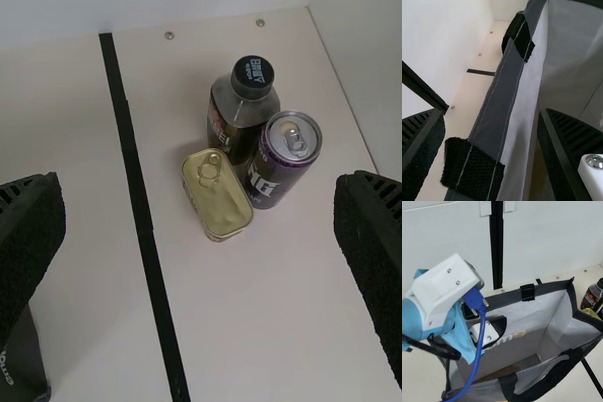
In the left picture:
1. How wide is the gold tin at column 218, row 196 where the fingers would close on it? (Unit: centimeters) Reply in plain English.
About 5.9 centimeters.
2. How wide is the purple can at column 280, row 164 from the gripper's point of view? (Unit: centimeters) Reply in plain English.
I'd put it at 5.4 centimeters.
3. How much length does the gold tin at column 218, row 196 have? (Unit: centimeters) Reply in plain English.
It comes to about 10.3 centimeters.
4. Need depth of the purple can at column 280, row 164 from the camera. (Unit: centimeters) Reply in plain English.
Close to 36.7 centimeters.
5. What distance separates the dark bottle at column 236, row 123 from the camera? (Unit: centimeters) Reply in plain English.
About 40.5 centimeters from the camera.
